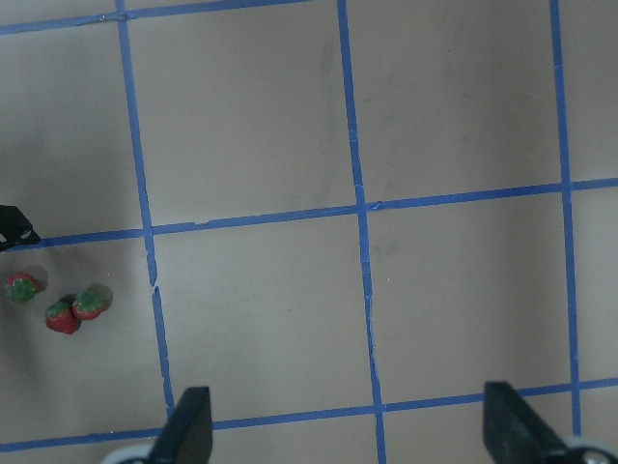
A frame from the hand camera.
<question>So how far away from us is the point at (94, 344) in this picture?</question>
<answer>0.518 m</answer>
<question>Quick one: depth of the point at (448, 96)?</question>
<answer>0.501 m</answer>
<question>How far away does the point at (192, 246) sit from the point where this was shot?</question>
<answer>0.510 m</answer>
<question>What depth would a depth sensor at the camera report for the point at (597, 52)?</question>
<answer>0.499 m</answer>
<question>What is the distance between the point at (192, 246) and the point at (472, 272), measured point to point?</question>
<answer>0.323 m</answer>
